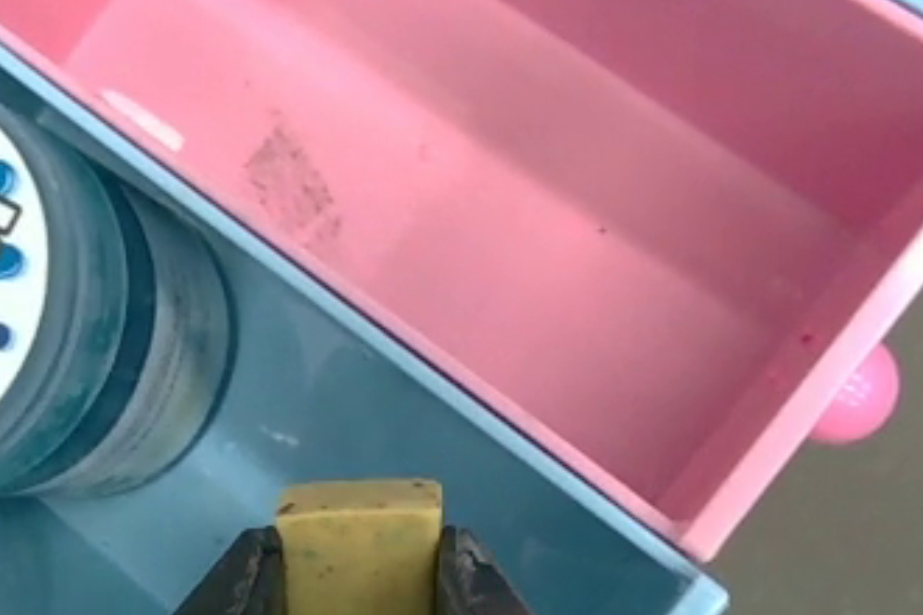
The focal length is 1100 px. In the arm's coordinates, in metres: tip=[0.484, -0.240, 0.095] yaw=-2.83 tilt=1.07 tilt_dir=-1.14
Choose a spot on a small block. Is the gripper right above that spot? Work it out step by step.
Small block: pixel (359, 540)
Going straight down, the gripper lands at: (359, 558)
Gap right in the picture: about 0.003 m
Gap up in the picture: about 0.001 m
Picture right, in the arm's axes = (cos(yaw), sin(yaw)) = (cos(-2.83), sin(-2.83)) = (-0.952, -0.307)
Picture up, in the arm's axes = (-sin(yaw), cos(yaw)) = (0.307, -0.952)
Move = gap right * picture right + gap up * picture up = 0.003 * (-0.952, -0.307) + 0.001 * (0.307, -0.952) = (-0.003, -0.002) m
Goal = tip + move = (0.484, -0.240) + (-0.003, -0.002) = (0.481, -0.242) m
Length of the move = sqrt((-0.003)^2 + (-0.002)^2) = 0.004 m
Lined up (within 0.02 m)? 0.004 < 0.02, so yes
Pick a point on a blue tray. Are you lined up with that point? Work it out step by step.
Blue tray: pixel (37, 591)
Going straight down, the gripper lands at: (359, 558)
Gap right in the picture: about -0.062 m
Gap up in the picture: about -0.004 m
Picture right, in the arm's axes = (cos(yaw), sin(yaw)) = (cos(-2.83), sin(-2.83)) = (-0.952, -0.307)
Picture up, in the arm's axes = (-sin(yaw), cos(yaw)) = (0.307, -0.952)
Move = gap right * picture right + gap up * picture up = -0.062 * (-0.952, -0.307) + (-0.004) * (0.307, -0.952) = (0.058, 0.023) m
Goal = tip + move = (0.484, -0.240) + (0.058, 0.023) = (0.542, -0.217) m
Length of the move = sqrt(0.058^2 + 0.023^2) = 0.062 m
Lined up (within 0.02 m)? 0.062 >= 0.02, so no
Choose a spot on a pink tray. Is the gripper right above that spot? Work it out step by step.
Pink tray: pixel (591, 135)
Going straight down, the gripper lands at: (359, 558)
Gap right in the picture: about 0.033 m
Gap up in the picture: about 0.086 m
Picture right, in the arm's axes = (cos(yaw), sin(yaw)) = (cos(-2.83), sin(-2.83)) = (-0.952, -0.307)
Picture up, in the arm's axes = (-sin(yaw), cos(yaw)) = (0.307, -0.952)
Move = gap right * picture right + gap up * picture up = 0.033 * (-0.952, -0.307) + 0.086 * (0.307, -0.952) = (-0.005, -0.092) m
Goal = tip + move = (0.484, -0.240) + (-0.005, -0.092) = (0.479, -0.332) m
Length of the move = sqrt((-0.005)^2 + (-0.092)^2) = 0.092 m
Lined up (within 0.02 m)? 0.092 >= 0.02, so no
